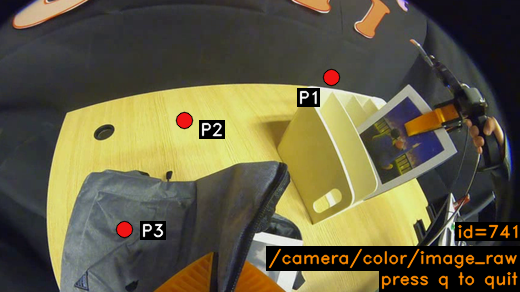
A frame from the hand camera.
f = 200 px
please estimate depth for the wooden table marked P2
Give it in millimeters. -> 477 mm
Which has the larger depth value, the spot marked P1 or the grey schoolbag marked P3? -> The spot marked P1
